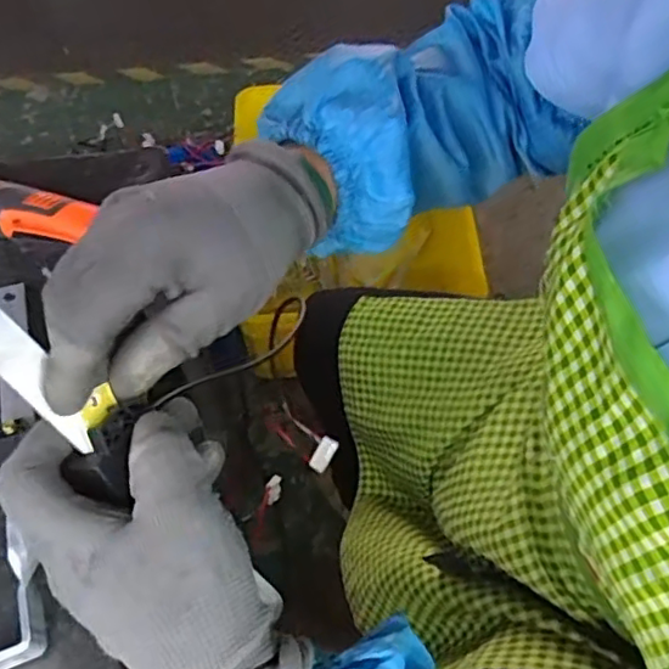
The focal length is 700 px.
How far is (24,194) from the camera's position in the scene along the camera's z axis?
19.61 inches

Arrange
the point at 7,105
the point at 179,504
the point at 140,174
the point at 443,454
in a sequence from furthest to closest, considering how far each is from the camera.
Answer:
the point at 7,105 → the point at 443,454 → the point at 140,174 → the point at 179,504

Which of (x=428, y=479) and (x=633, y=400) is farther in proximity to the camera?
(x=428, y=479)

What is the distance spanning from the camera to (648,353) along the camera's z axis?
236 millimetres

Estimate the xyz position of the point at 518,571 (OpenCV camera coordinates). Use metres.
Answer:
(0.116, 0.150, 0.448)

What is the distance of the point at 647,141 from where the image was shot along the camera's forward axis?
27.9cm

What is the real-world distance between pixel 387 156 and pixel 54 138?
158.8 centimetres

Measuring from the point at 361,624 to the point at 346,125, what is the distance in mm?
454

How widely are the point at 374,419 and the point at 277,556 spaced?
0.500m

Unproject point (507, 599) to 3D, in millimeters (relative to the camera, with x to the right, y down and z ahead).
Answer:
(113, 173, 464)

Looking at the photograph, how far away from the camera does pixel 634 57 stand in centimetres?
28.9

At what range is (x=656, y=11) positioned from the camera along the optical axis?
27.1cm

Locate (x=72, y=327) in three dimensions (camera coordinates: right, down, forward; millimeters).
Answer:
(-103, -3, 270)

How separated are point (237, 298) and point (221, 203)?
4.2cm

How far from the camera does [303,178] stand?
32.4 cm

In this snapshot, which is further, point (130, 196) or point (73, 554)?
point (130, 196)

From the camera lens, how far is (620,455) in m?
0.266

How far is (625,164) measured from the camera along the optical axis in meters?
0.284

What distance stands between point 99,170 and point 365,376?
0.325 m

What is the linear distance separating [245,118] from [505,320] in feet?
3.220

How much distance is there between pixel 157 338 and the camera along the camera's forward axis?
0.298 metres

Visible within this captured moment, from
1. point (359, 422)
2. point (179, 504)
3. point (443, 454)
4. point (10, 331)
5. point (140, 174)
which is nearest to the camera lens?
point (179, 504)
